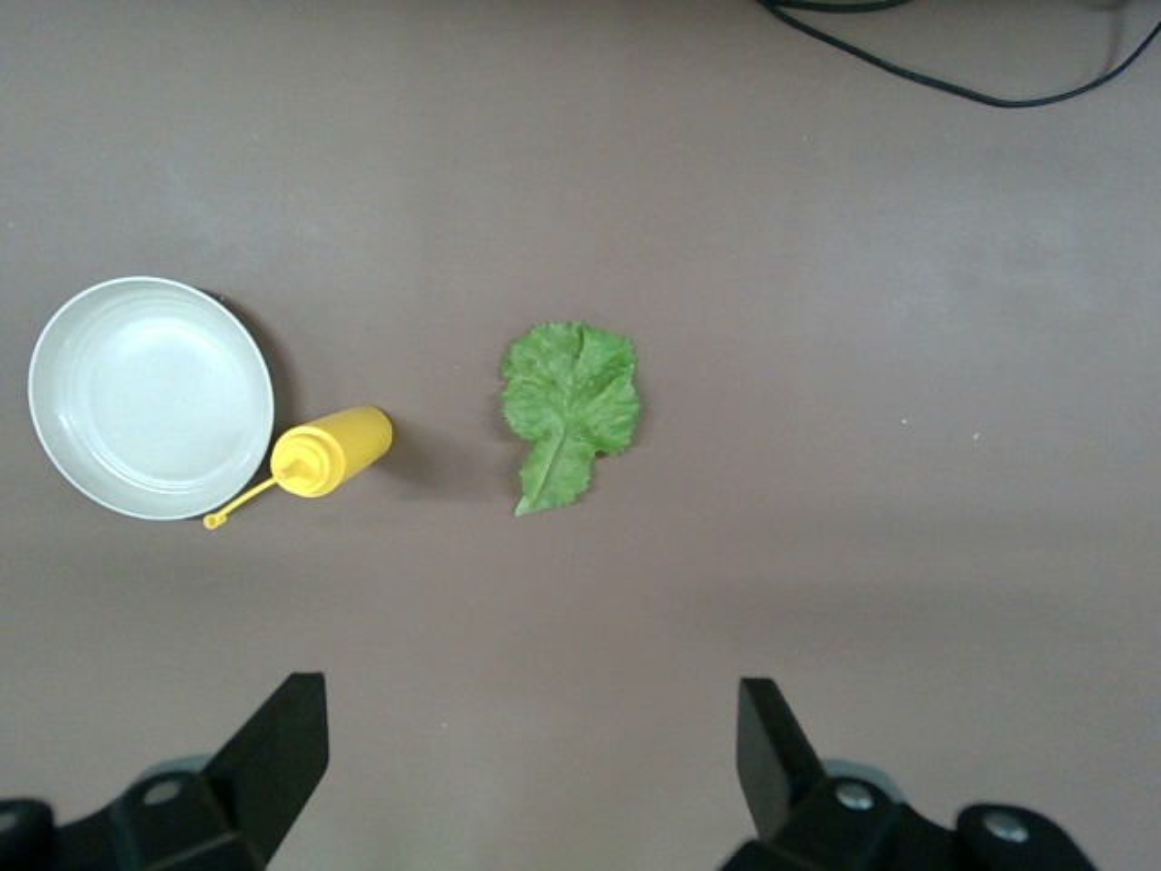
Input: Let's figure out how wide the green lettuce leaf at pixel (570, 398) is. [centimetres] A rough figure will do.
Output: 11 centimetres
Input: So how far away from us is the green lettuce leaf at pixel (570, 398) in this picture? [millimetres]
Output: 571 millimetres
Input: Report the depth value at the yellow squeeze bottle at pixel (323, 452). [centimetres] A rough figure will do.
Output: 45 centimetres
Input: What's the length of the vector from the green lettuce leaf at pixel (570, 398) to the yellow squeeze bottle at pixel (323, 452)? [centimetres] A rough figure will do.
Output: 20 centimetres
